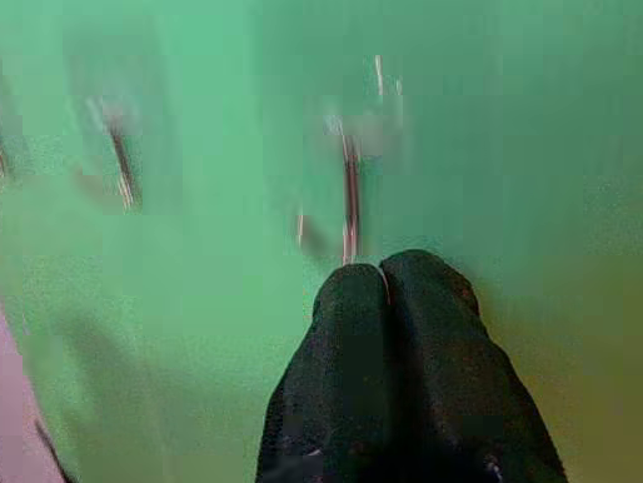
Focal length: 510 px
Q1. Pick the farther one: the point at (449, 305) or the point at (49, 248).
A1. point at (49, 248)

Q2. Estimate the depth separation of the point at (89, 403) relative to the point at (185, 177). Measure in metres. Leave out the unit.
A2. 0.126

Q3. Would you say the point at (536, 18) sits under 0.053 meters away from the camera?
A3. no

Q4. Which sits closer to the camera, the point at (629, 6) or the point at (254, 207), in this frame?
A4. point at (629, 6)

